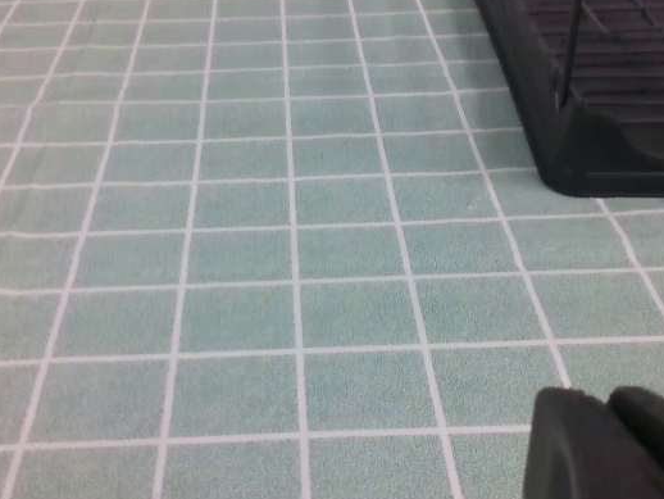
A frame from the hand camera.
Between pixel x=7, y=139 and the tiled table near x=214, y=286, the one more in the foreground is the tiled table near x=214, y=286.
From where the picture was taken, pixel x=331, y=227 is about 37.4cm away.
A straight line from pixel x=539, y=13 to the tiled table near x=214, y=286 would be 26.3cm long.
